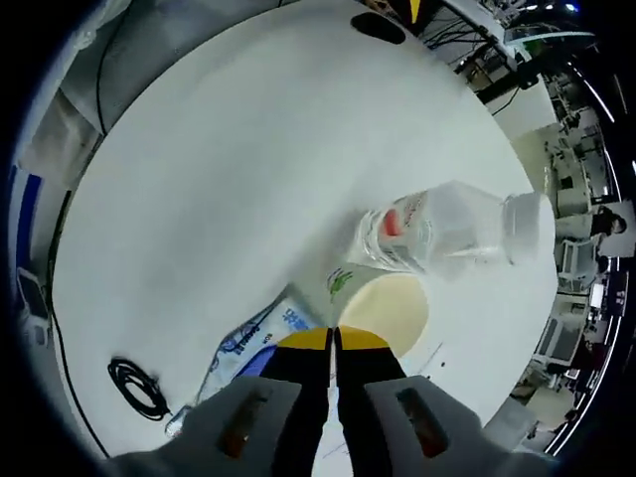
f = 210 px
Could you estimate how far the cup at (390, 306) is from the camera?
around 11.2 centimetres
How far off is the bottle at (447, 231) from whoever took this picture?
around 9.3 centimetres
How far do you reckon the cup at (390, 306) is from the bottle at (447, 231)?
around 5.3 centimetres
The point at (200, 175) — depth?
around 18.0 centimetres
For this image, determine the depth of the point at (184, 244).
around 17.4 centimetres
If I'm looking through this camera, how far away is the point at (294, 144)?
around 20.5 centimetres
